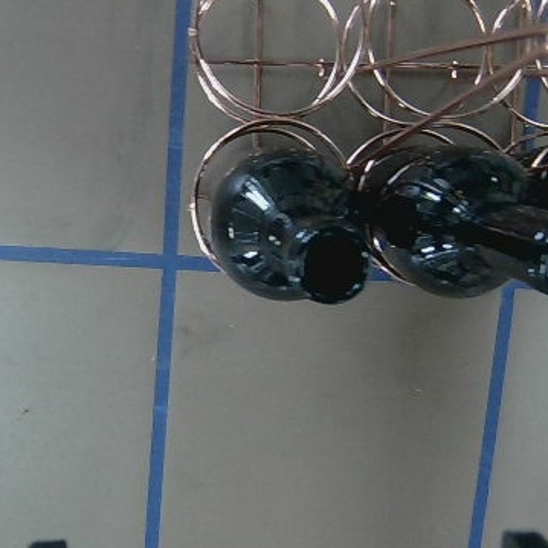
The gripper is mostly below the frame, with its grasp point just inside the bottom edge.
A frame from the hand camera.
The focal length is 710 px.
Is the basket at pixel 286,16 right of the gripper or left of it?
Right.
Tell me the distance from the viewpoint to the basket at pixel 286,16. Measure in centimeters.
Approximately 46.3cm.
